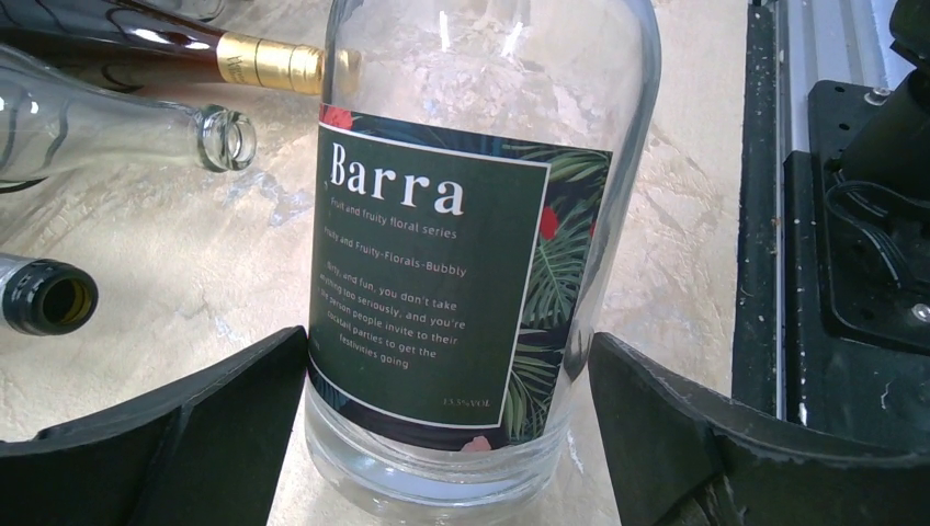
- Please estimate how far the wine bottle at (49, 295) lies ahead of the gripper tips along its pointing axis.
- 0.028 m
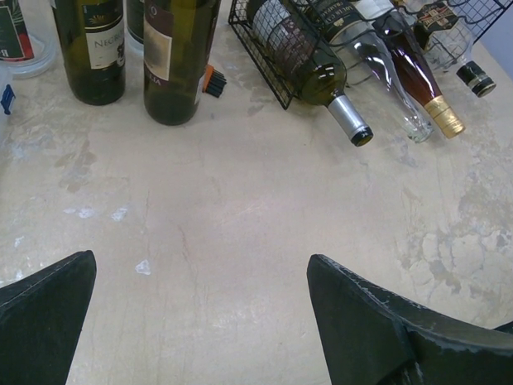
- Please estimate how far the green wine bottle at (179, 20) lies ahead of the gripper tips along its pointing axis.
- 0.274 m
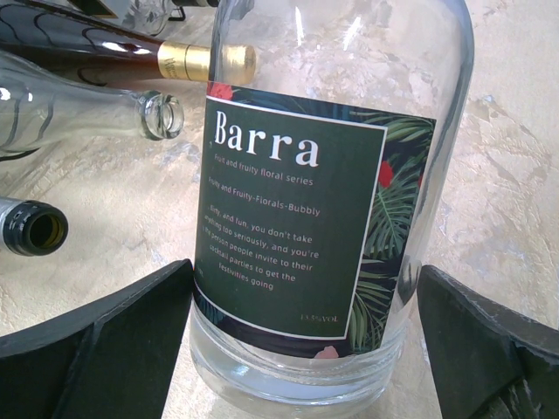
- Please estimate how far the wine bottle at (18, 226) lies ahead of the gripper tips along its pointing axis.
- 0.038 m
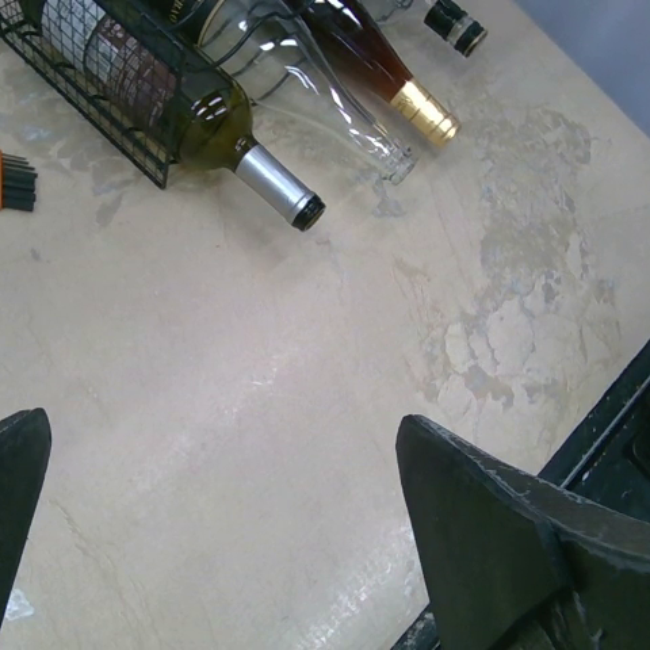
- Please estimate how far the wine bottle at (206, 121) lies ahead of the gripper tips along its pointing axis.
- 0.312 m
